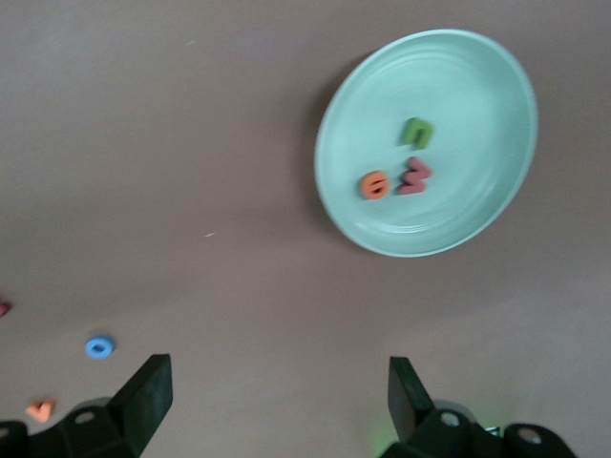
Sideways move to line up with the green plate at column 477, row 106, please. (in m) No need to be exact. right 0.16
how much further forward from the gripper tips to the green plate
(in m) No need to be exact. 0.18
How far is the green plate from the tool's pointing line, up or down, in the wrist camera image, in m? No need to be exact. up 0.15
